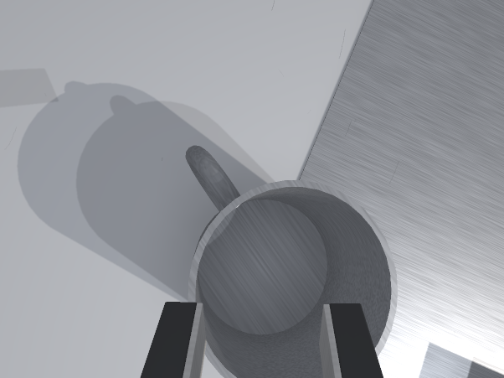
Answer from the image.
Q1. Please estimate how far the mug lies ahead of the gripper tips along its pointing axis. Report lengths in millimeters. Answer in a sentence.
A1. For the fingertips to be even with the mug, the arm must advance 127 mm.

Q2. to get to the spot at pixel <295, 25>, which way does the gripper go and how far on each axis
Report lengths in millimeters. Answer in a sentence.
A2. In the end effector's own frame, reaching the spot at pixel <295, 25> takes a move of 23 mm right, 25 mm up and 244 mm forward.

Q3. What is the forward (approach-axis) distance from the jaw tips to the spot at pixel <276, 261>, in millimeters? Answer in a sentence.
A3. Depth-wise, along the approach, the spot at pixel <276, 261> lies in front of the fingers by 131 mm.

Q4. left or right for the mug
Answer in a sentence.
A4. Relative to the gripper, the mug is on the right.

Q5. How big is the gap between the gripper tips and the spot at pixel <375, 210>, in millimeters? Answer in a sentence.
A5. The gap between the jaw tips and the spot at pixel <375, 210> is about 201 mm.

